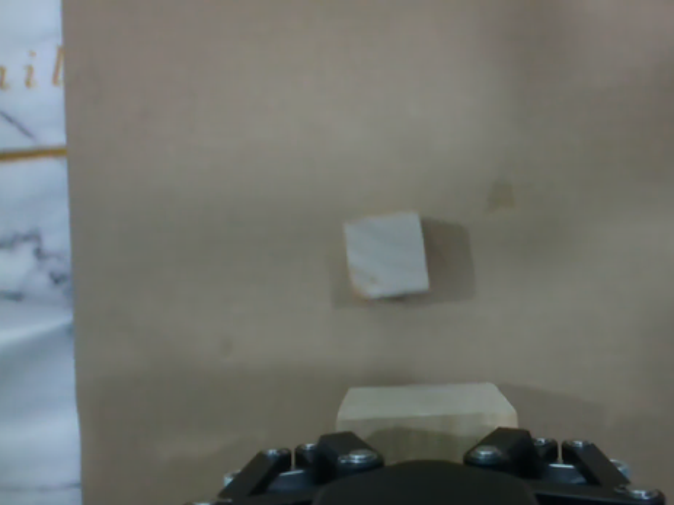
How wide do my fingers need to spread to hold the block near (387, 262) (mm)? Digits only.
Answer: 29
